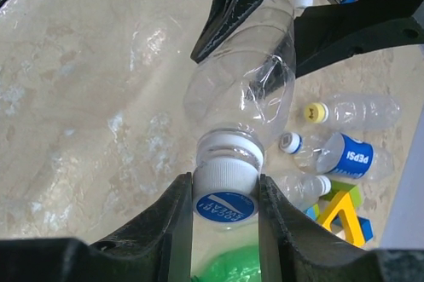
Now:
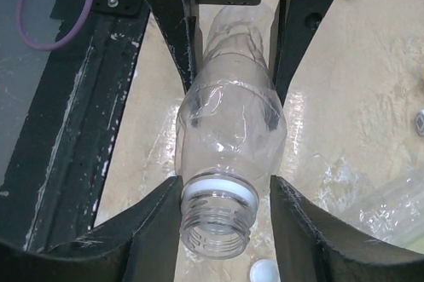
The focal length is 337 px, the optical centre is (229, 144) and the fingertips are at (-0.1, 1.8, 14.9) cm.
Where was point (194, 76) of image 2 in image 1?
[237, 25]
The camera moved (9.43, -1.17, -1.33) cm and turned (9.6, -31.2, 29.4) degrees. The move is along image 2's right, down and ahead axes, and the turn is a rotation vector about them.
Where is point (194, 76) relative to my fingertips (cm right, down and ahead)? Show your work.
Match in image 1: (237, 25)
Lens distortion: small
With the camera's turn undone = (237, 25) rotated by (-9.6, 31.2, -29.4) degrees = (374, 37)
Shift in x = 374 − 194 = 180 px
Pixels from centre = 374 − 229 = 145 px
Depth = (focal length × move right − pixels from centre × move ahead) ÷ shift = (337 × 9.43 − 145 × (-1.33)) ÷ 180 = (3177.91 − (-192.85)) ÷ 180 = 3370.76 ÷ 180 = 18.7 cm
Right of the camera = (x − centre x) × depth ÷ focal length = (194 − 229) × 18.7 ÷ 337 = -1.9 cm
Down from the camera = (y − centre y) × depth ÷ focal length = (76 − 144) × 18.7 ÷ 337 = -3.8 cm
From the fingertips = (right, down, depth) − fingertips = (-1.9, -3.8, 18.7) − (-0.1, 1.8, 14.9) = (-1.8, -5.6, 3.8) cm
Would closing now pinch that exact spot? no
